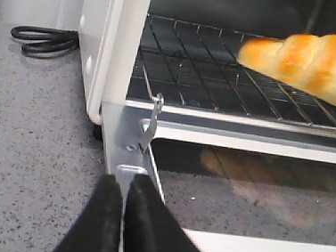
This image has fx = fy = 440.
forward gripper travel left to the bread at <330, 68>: 8.2 in
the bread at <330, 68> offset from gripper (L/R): right by 6.1 in
